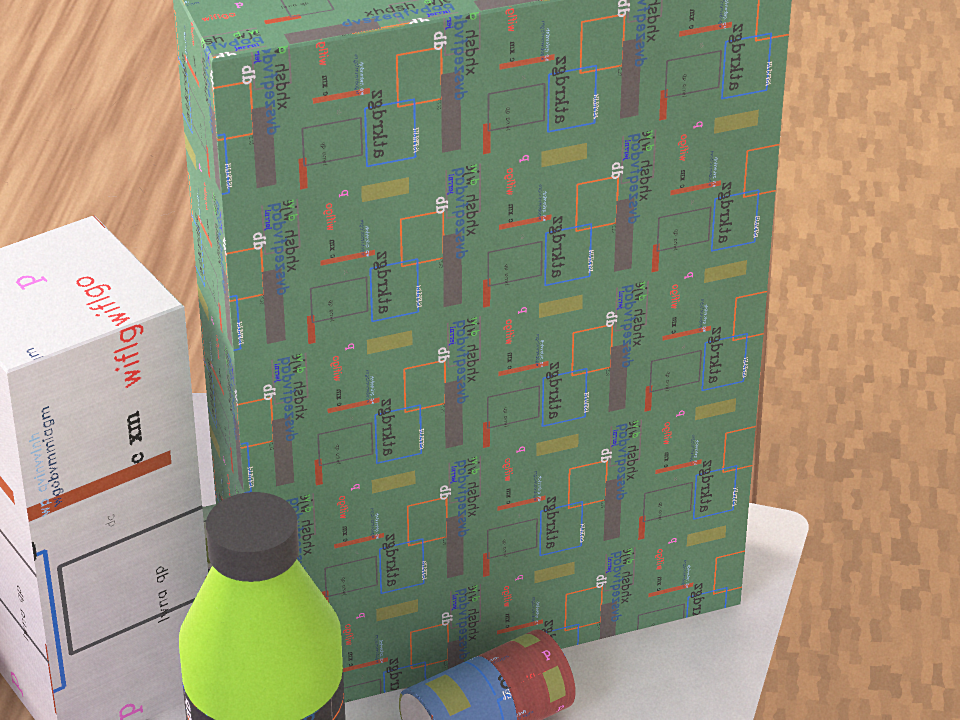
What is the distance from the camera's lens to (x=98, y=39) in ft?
4.62

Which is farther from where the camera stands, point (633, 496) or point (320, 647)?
point (633, 496)

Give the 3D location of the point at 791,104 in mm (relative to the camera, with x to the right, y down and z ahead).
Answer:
(361, -296, 2918)

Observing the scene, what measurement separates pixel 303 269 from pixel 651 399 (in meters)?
0.16

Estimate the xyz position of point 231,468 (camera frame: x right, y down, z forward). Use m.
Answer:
(-0.092, 0.040, 0.931)

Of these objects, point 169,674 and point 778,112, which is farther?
point 169,674

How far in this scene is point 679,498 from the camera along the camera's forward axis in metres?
0.99

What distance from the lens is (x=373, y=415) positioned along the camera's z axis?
914 millimetres

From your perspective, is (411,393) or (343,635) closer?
(411,393)

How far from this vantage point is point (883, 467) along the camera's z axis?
2399 mm

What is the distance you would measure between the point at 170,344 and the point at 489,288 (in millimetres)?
115

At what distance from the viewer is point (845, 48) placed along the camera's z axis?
301.8 centimetres

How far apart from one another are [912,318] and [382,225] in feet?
5.87

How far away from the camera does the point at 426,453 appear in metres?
0.93

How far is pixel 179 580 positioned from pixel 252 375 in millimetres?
114

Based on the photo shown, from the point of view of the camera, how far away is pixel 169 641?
0.97 metres

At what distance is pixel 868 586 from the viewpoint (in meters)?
2.27
